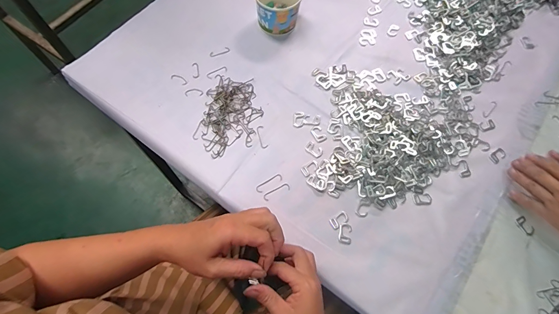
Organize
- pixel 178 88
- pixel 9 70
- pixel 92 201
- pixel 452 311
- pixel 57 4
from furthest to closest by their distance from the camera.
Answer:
pixel 57 4 > pixel 9 70 > pixel 92 201 > pixel 178 88 > pixel 452 311

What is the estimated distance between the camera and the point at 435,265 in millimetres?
474

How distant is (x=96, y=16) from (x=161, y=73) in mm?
963

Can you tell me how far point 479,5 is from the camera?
0.663 m

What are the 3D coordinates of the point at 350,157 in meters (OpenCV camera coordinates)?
(0.121, 0.001, 0.534)

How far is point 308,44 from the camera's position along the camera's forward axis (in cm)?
63.7

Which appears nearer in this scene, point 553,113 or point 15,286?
point 15,286

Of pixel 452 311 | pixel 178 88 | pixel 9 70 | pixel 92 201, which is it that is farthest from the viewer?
pixel 9 70

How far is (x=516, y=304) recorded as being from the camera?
45.5cm

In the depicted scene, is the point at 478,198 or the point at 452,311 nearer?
the point at 452,311

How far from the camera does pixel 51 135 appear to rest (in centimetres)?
138.4

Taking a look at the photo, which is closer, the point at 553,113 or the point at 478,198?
the point at 478,198

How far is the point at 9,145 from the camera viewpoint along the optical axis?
135.3cm

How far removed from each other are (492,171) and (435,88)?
18.3 cm

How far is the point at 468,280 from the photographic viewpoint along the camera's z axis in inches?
18.48

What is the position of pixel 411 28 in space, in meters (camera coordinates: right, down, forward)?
(0.283, -0.275, 0.667)

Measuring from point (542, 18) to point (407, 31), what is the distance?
31.2cm

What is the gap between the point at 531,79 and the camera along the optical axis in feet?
2.052

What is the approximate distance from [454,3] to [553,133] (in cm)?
32.6

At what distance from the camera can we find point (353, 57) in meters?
0.626

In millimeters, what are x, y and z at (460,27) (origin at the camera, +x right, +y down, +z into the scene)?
(374, -267, 644)

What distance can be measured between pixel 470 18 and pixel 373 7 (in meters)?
0.200

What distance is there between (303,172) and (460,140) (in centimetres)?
29.2
